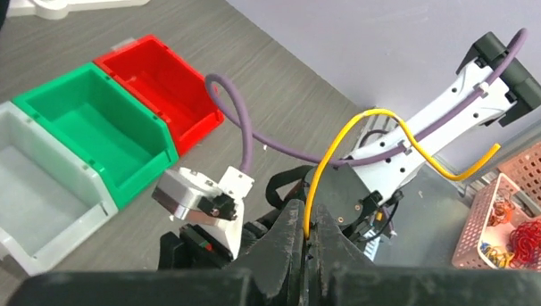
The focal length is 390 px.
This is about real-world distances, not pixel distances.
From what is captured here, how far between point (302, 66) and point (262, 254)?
2.839 feet

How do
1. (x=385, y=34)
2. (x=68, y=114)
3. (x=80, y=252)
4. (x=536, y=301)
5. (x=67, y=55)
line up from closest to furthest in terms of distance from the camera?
(x=536, y=301) → (x=80, y=252) → (x=68, y=114) → (x=67, y=55) → (x=385, y=34)

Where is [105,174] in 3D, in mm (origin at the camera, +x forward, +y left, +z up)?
(506, 205, -27)

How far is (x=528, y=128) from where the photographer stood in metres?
0.792

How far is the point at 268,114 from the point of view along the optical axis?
0.786 m

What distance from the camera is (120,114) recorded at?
0.603 meters

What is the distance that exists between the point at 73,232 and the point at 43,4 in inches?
16.08

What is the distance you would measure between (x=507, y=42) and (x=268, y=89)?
1.606 feet

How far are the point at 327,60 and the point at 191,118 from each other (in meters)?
0.392

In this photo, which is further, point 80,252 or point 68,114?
point 68,114

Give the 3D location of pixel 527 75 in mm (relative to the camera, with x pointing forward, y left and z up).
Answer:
(369, -263, 80)

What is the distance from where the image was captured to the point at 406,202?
2.677 feet

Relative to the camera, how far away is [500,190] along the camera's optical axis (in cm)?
86.1

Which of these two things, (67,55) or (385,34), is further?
(385,34)

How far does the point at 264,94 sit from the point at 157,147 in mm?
286

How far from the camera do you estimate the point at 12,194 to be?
0.520m

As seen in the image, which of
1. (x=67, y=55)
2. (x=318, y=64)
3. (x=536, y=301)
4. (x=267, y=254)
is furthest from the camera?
(x=318, y=64)

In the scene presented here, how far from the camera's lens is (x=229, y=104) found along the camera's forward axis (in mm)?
760

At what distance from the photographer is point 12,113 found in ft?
1.628

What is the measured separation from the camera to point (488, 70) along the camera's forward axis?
369mm

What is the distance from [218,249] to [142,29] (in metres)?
0.590

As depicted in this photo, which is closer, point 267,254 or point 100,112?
point 267,254

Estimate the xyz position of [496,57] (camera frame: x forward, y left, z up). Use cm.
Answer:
(36.7, -22.8, 9.7)
